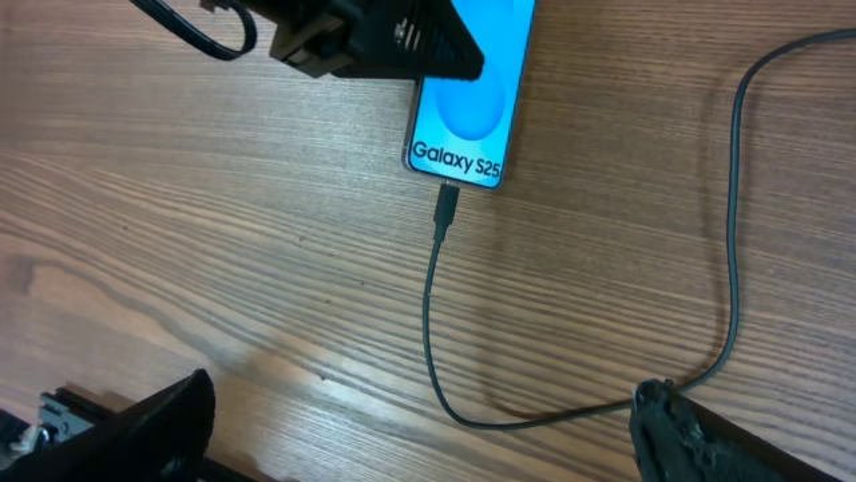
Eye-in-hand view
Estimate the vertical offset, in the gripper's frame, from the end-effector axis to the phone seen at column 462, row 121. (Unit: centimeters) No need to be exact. Up by 3cm.
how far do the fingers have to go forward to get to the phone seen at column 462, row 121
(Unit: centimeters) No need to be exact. 20cm.
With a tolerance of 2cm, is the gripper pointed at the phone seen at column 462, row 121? No.
